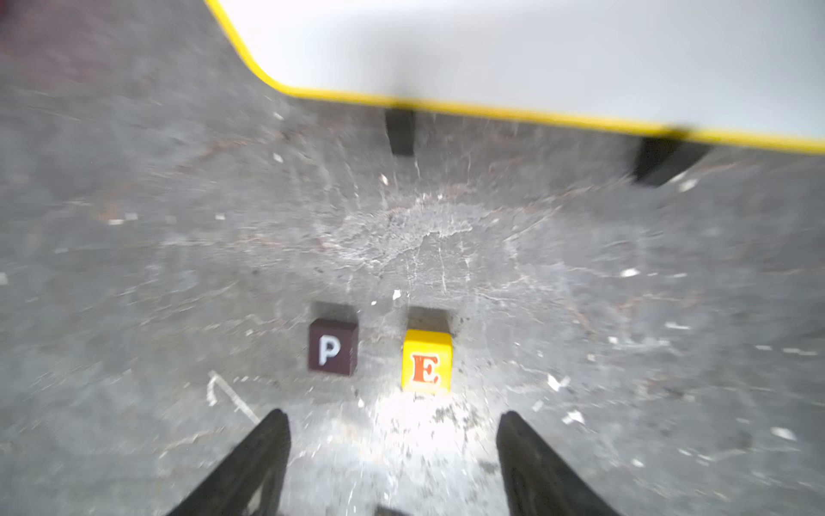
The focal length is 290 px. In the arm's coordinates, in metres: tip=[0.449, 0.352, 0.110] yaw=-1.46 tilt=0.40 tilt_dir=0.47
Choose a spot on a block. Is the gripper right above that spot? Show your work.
Block: pixel (428, 346)
Going straight down, the gripper lands at: (419, 333)
Gap right in the picture ≈ 0.005 m
Gap up in the picture ≈ -0.006 m
Picture right, in the arm's axes = (cos(yaw), sin(yaw)) = (cos(-1.46), sin(-1.46)) = (0.111, -0.994)
Picture up, in the arm's axes = (-sin(yaw), cos(yaw)) = (0.994, 0.111)
Move = gap right × picture right + gap up × picture up = 0.005 × (0.111, -0.994) + (-0.006) × (0.994, 0.111) = (-0.005, -0.006) m
Target = tip + move = (0.449, 0.352) + (-0.005, -0.006) = (0.444, 0.346) m
Distance to move = √((-0.005)² + (-0.006)²) = 0.008 m
Lined up (within 0.02 m)? 0.008 < 0.02, so yes
